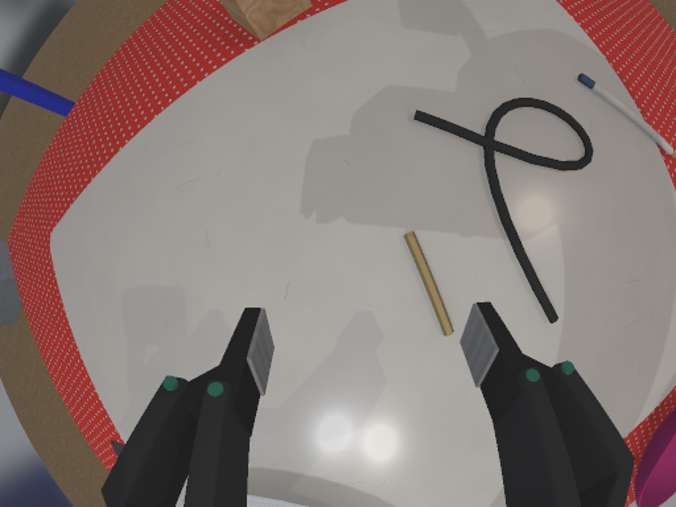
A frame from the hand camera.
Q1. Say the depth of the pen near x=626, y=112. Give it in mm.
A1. I'd say 139 mm.

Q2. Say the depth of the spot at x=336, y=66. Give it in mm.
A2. I'd say 180 mm.

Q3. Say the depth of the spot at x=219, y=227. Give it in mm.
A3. I'd say 191 mm.

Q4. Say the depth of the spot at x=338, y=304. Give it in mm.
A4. I'd say 178 mm.

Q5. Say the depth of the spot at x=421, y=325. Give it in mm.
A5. I'd say 171 mm.

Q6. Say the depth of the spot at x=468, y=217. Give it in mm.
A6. I'd say 167 mm.

